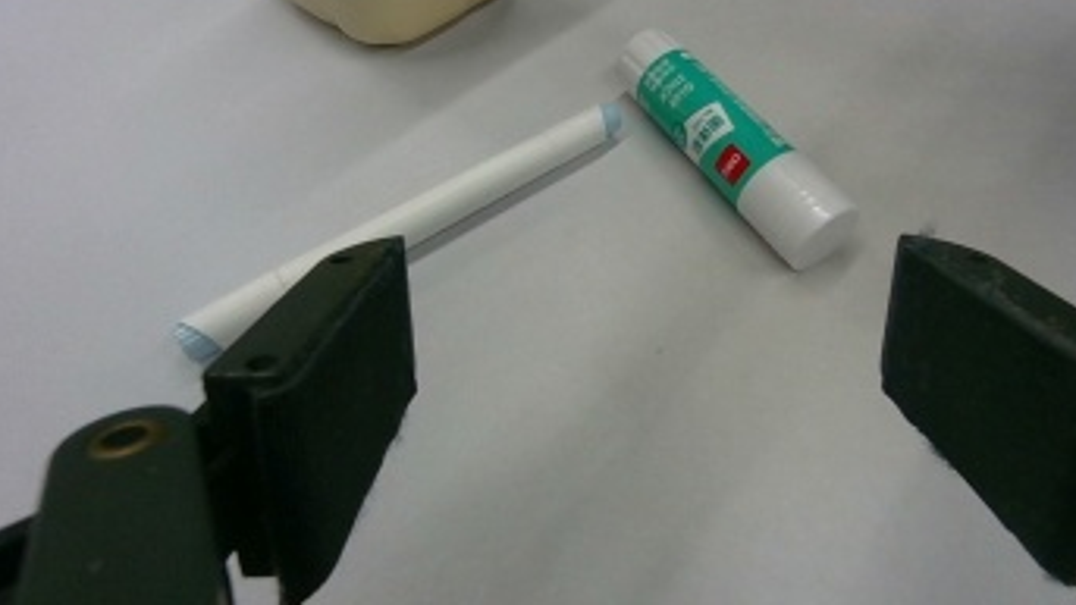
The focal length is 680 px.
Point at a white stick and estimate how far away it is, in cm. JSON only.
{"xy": [431, 211], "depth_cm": 20.1}
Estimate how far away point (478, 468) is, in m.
0.17
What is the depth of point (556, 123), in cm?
24.2
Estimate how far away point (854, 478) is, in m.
0.17
